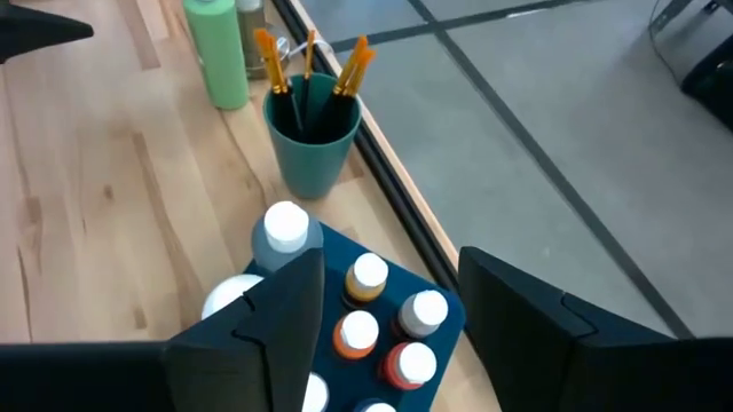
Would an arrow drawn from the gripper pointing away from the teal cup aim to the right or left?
right
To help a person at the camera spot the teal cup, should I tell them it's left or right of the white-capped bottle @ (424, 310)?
left
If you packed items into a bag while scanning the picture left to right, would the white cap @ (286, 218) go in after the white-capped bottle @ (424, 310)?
no
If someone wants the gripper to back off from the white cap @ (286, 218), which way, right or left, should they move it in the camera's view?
right
